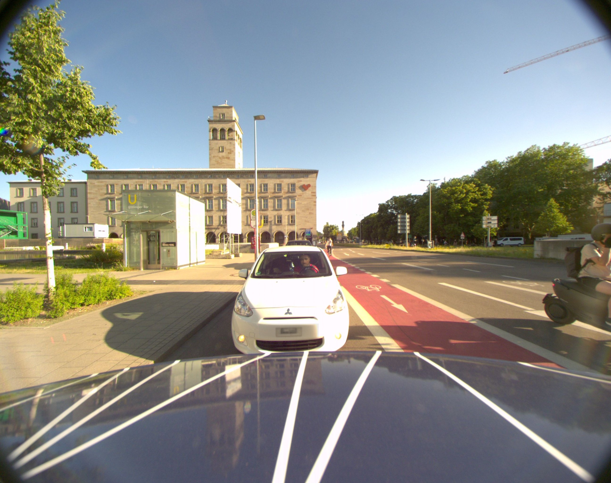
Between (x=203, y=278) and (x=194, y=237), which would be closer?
(x=203, y=278)

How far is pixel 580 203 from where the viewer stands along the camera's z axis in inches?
1927

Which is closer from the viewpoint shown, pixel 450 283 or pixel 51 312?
pixel 51 312

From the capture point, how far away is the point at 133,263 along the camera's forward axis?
37.0ft

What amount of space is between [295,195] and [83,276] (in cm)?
4854

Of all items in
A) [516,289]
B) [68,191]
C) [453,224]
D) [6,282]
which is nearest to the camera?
[516,289]

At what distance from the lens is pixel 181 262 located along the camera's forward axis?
1184cm

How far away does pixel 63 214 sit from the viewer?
58300 mm

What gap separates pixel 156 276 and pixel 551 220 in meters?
40.9

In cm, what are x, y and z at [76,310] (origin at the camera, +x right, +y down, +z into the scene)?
(-504, 146, 469)

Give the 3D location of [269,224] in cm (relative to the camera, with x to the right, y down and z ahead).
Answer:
(-966, -494, 5592)

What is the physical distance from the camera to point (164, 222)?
36.5ft

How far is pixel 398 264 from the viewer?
13.8 meters

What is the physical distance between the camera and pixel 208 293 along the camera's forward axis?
6.78m

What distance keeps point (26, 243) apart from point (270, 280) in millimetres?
66540

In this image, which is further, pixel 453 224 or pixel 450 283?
pixel 453 224

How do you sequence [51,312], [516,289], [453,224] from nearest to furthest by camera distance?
1. [51,312]
2. [516,289]
3. [453,224]

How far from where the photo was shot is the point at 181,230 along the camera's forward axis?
39.0ft

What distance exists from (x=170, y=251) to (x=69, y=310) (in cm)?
710

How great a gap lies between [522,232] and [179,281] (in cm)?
9710

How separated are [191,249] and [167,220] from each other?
247 centimetres

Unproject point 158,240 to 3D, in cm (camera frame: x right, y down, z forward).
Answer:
(-772, -18, 1121)

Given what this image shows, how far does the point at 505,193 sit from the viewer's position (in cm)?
5633
